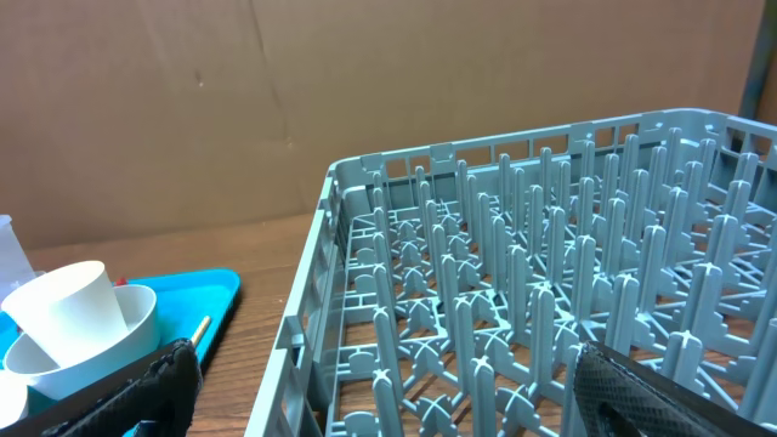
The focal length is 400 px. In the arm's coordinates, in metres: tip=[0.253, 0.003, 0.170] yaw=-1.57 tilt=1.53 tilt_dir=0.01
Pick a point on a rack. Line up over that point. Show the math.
Rack: pixel (522, 279)
Where the gripper would land: below the image
Error right in the image: about 0.090 m
Error up in the image: about 0.189 m
Image right, in the arm's axes = (cos(yaw), sin(yaw)) = (cos(-1.57), sin(-1.57)) = (0.001, -1.000)
Image up, in the arm's axes = (-sin(yaw), cos(yaw)) = (1.000, 0.001)
Move = error right * image right + error up * image up = 0.090 * (0.001, -1.000) + 0.189 * (1.000, 0.001) = (0.189, -0.090) m
New position = tip + move = (0.253, 0.003) + (0.189, -0.090) = (0.442, -0.087) m
Distance to move = sqrt(0.189^2 + (-0.090)^2) = 0.209 m
Already lined up (within 0.02 m)? 0.209 >= 0.02, so no
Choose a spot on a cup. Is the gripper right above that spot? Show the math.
Cup: pixel (67, 313)
Where the gripper would land: below the image
Error right in the image: about -0.290 m
Error up in the image: about 0.187 m
Image right, in the arm's axes = (cos(yaw), sin(yaw)) = (cos(-1.57), sin(-1.57)) = (0.001, -1.000)
Image up, in the arm's axes = (-sin(yaw), cos(yaw)) = (1.000, 0.001)
Move = error right * image right + error up * image up = -0.290 * (0.001, -1.000) + 0.187 * (1.000, 0.001) = (0.187, 0.290) m
New position = tip + move = (0.253, 0.003) + (0.187, 0.290) = (0.440, 0.293) m
Distance to move = sqrt(0.187^2 + 0.290^2) = 0.345 m
Lined up (within 0.02 m)? 0.345 >= 0.02, so no
